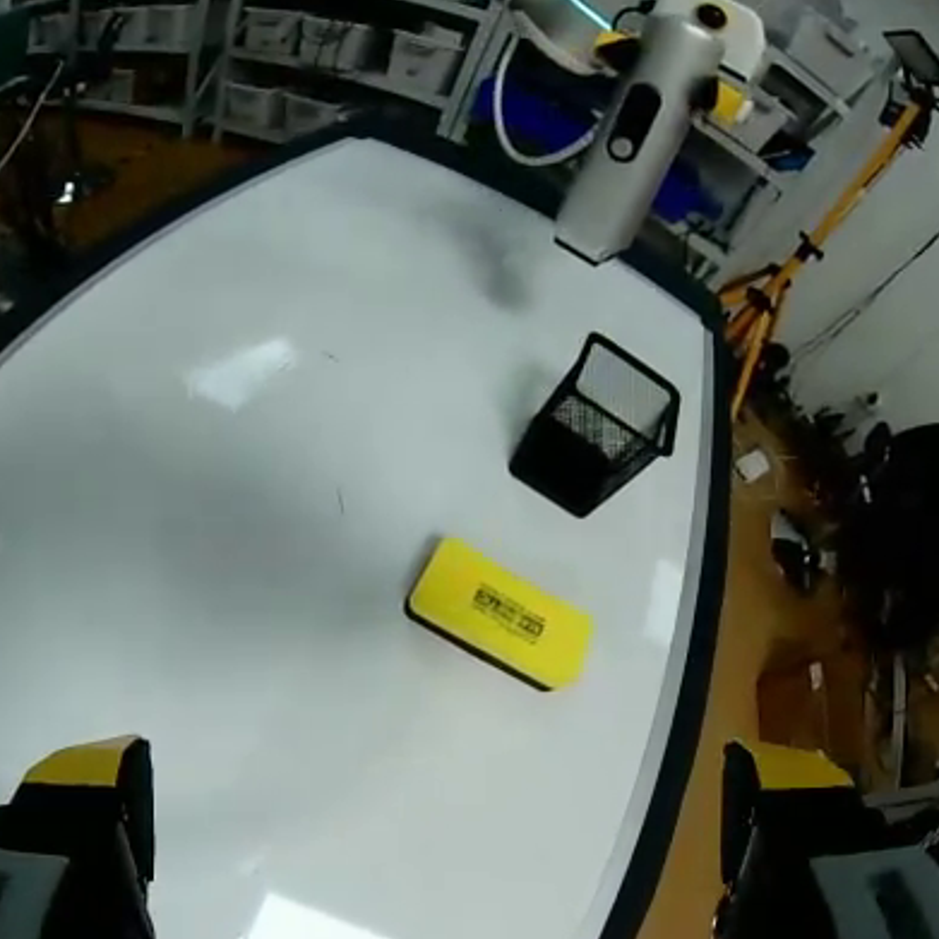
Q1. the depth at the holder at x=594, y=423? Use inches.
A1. Estimated at 11.9 inches.

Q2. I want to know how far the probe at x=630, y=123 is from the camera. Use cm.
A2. The camera is 20.9 centimeters from the probe at x=630, y=123.

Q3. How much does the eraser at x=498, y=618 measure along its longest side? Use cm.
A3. Estimated 11.2 centimeters.

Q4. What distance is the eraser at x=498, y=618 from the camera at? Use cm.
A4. Somewhere near 28.5 centimeters.

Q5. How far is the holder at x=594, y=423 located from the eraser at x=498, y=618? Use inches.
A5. Around 5.3 inches, point to point.

